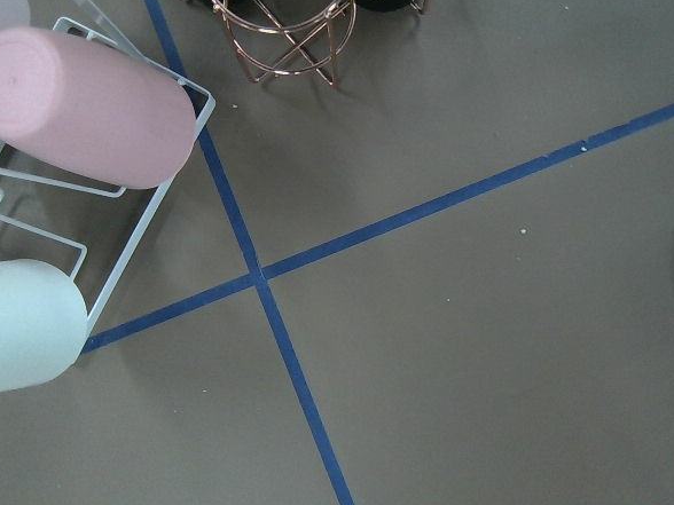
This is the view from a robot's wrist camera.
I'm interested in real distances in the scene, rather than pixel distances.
The estimated distance from the point at (214,444) to the point at (119,55) is 274 millimeters.
The real-world distance between the point at (358,283) and the point at (608,388) is approximately 202 millimeters.
The z-distance from the camera to the point at (119,55) is 293 millimeters.
